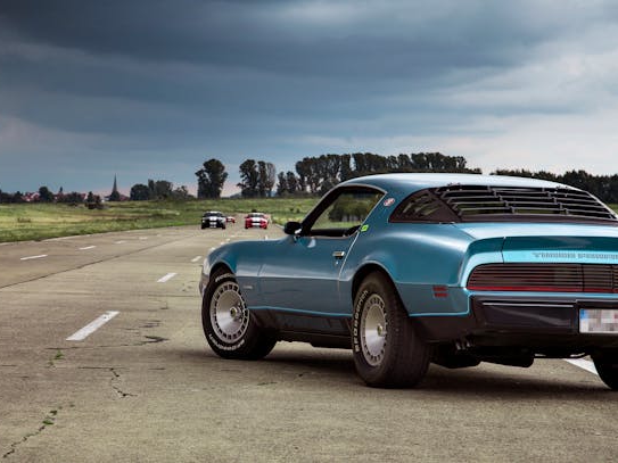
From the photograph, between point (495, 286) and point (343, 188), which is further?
point (343, 188)

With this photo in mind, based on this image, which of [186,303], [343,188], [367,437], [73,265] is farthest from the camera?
[73,265]

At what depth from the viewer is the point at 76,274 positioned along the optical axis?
68.7 ft

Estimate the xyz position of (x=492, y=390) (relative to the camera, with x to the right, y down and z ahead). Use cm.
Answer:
(134, 117, 784)

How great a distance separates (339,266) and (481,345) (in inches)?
57.6

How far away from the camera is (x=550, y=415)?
6.76 m

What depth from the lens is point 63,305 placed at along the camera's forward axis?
46.6 ft

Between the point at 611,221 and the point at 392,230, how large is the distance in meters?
1.63

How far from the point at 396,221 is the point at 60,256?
2235cm

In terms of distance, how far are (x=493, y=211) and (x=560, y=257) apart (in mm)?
884

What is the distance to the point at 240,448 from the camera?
5422 millimetres

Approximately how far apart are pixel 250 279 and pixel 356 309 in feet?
5.24

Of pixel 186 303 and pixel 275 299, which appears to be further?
pixel 186 303

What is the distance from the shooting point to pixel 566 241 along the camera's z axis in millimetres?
6777

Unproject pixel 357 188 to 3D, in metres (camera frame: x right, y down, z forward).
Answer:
(0.39, -0.35, 8.52)

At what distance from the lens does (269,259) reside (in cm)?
887

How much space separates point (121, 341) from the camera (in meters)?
10.4

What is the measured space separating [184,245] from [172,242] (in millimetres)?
2522

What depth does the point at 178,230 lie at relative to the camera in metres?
69.4

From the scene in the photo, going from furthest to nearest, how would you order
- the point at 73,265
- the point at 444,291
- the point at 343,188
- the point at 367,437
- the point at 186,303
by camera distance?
the point at 73,265 > the point at 186,303 > the point at 343,188 > the point at 444,291 > the point at 367,437

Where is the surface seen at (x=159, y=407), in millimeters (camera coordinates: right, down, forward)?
(-945, 1119, 6662)

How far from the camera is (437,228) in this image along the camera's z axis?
23.7 feet

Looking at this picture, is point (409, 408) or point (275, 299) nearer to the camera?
point (409, 408)
